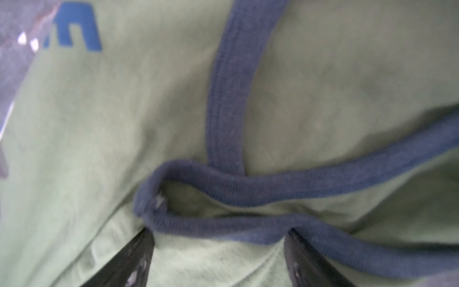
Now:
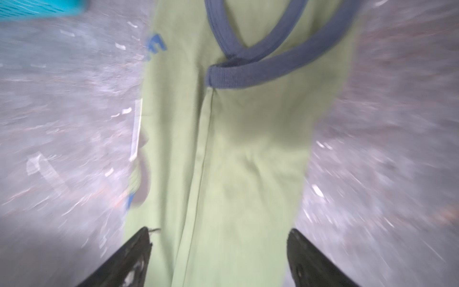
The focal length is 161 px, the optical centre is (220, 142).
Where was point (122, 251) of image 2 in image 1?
on the gripper
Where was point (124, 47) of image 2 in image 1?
out of view
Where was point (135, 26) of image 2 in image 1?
out of view
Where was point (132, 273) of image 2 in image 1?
on the gripper
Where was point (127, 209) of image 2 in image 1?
out of view
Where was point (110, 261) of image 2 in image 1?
on the gripper
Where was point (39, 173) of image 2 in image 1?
out of view
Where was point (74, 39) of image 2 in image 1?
out of view
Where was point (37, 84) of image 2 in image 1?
out of view
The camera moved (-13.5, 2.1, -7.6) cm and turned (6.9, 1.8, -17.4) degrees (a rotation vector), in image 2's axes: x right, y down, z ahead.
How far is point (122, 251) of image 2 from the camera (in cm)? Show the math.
In image 1: it moves with the camera, so can't triangulate
Depth: about 7.3 cm
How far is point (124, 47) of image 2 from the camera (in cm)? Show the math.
In image 1: out of view, so can't triangulate
Depth: about 18.7 cm
